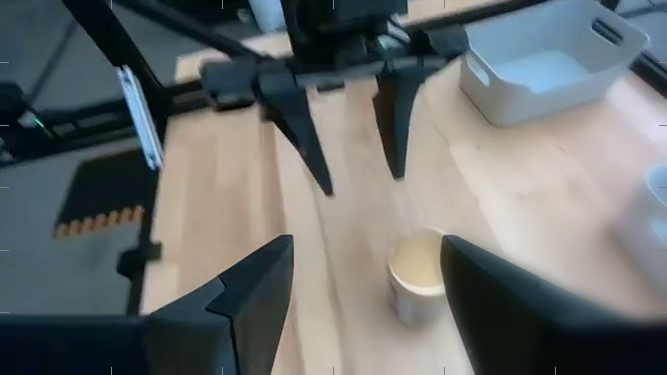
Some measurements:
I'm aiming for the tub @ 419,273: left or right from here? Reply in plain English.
Right!

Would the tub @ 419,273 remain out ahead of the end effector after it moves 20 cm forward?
No.

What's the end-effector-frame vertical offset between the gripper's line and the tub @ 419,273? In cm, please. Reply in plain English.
Should be 9.6 cm down.

